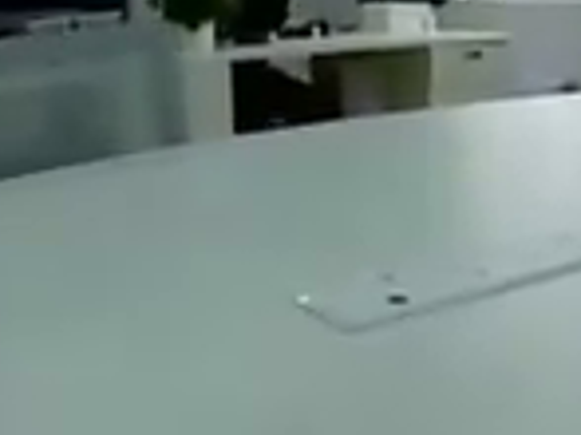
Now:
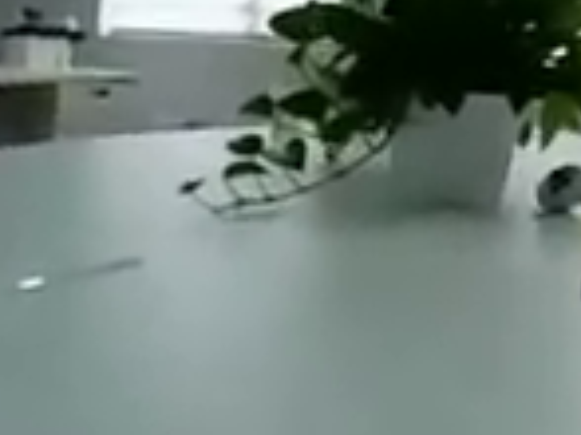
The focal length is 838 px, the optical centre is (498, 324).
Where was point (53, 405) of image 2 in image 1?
out of view
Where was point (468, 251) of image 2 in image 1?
out of view
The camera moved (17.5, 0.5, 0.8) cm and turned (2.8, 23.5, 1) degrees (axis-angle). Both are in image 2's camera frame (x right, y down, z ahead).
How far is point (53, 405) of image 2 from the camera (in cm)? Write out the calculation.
In image 1: out of view, so can't triangulate
Depth by eye ≈ 34.4 cm
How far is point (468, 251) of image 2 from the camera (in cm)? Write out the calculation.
In image 1: out of view, so can't triangulate
Depth by eye ≈ 72.2 cm
